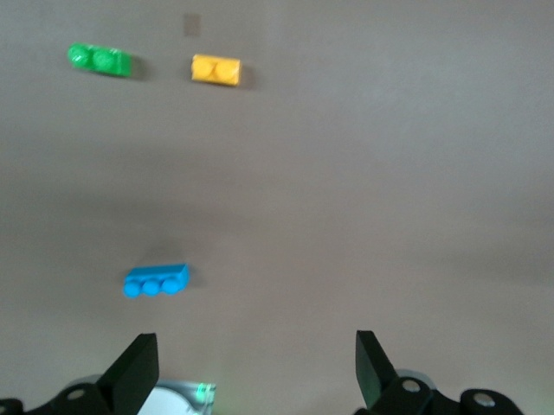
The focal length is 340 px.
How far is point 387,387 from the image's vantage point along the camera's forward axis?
4.30 inches

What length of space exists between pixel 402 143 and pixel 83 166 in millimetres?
517

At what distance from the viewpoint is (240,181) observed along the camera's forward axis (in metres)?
0.554

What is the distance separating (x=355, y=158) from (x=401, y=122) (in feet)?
0.299

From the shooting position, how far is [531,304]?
643 mm

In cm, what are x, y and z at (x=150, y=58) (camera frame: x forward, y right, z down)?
(49.4, -19.2, -22.7)

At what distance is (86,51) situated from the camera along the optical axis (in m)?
0.442

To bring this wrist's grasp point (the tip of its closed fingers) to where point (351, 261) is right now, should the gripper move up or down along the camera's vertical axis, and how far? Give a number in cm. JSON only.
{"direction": "down", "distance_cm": 2.8}

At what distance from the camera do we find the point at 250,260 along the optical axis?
0.597 metres

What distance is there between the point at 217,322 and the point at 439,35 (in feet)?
1.991

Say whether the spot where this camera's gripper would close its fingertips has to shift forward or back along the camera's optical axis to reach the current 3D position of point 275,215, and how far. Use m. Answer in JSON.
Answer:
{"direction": "forward", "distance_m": 0.409}

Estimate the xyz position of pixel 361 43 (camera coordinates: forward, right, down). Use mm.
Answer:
(497, 122, -250)

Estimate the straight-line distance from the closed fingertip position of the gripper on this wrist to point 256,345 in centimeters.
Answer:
52.8

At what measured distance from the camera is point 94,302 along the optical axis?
2.012ft

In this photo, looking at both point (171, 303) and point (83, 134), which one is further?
point (171, 303)

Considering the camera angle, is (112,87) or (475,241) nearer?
(112,87)

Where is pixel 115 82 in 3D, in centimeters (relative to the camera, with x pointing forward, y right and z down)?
(50.2, -24.8, -19.4)

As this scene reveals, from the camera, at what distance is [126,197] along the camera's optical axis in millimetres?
556

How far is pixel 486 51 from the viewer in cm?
50.5

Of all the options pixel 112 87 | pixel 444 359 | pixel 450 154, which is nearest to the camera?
pixel 112 87

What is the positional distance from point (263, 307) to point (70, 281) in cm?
35.1

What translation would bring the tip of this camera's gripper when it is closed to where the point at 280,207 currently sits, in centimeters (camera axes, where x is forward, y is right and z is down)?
(40.4, 1.2, -6.9)

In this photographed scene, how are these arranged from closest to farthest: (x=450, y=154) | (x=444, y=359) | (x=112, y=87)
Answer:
1. (x=112, y=87)
2. (x=450, y=154)
3. (x=444, y=359)

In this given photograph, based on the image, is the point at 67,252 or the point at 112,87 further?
the point at 67,252

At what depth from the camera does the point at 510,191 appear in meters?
0.573

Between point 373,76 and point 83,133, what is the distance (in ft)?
1.509

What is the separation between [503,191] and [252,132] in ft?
1.444
